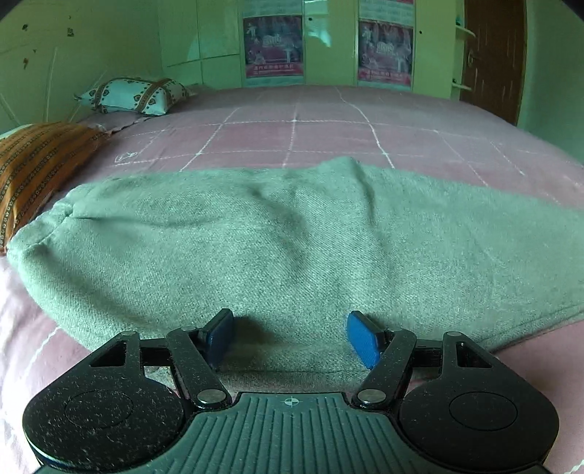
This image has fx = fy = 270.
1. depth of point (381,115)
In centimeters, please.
Roughly 55.2 centimeters.
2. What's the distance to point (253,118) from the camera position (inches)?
Roughly 20.9 inches.
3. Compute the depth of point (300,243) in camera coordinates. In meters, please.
Roughly 0.186 meters.
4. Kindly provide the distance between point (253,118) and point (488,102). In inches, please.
Roughly 106.4 inches.
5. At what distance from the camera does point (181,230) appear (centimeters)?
Roughly 19.5 centimeters.
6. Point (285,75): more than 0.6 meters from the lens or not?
Yes.
